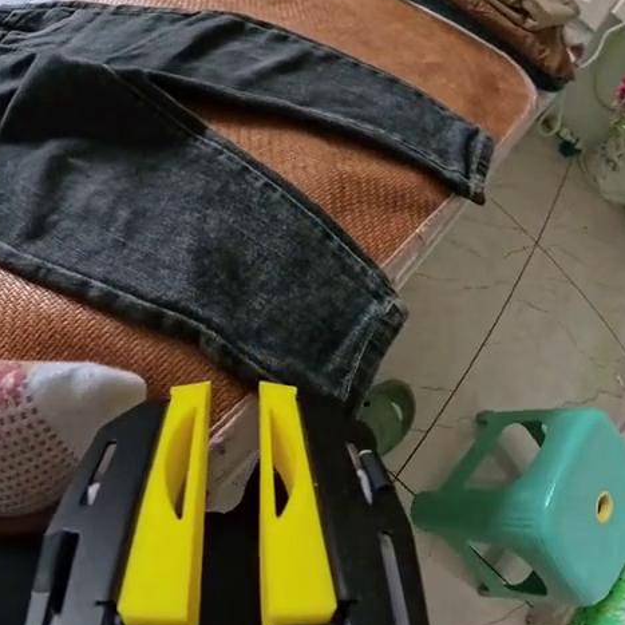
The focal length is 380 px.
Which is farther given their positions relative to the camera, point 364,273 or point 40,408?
point 364,273

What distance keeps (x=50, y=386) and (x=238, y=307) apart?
13.0 cm

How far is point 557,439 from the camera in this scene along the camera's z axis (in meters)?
0.60

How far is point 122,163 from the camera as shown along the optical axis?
0.929ft

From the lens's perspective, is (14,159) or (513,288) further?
(513,288)

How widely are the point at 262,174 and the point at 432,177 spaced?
186 mm

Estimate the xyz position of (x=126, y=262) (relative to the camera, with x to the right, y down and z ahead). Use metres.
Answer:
(-0.124, -0.038, 0.238)

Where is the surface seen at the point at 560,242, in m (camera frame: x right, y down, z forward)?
(0.954, -0.305, 1.317)

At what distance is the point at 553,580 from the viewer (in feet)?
1.57

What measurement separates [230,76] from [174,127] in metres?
0.12

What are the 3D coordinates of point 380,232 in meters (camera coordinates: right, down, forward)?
(0.061, -0.072, 0.336)

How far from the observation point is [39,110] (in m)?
0.27

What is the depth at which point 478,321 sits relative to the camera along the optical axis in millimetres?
1043

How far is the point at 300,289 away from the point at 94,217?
16.5 centimetres

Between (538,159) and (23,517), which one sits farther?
(538,159)

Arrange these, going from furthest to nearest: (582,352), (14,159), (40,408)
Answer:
1. (582,352)
2. (14,159)
3. (40,408)

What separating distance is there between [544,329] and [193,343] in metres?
1.21

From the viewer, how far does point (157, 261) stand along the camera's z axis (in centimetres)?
24.4

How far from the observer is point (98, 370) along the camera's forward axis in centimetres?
17.2

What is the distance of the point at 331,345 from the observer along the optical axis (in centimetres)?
26.5

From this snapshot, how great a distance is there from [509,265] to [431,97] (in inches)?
34.79

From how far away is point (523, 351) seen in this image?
105.3 cm

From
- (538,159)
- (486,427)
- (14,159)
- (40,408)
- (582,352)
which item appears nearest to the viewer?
(40,408)
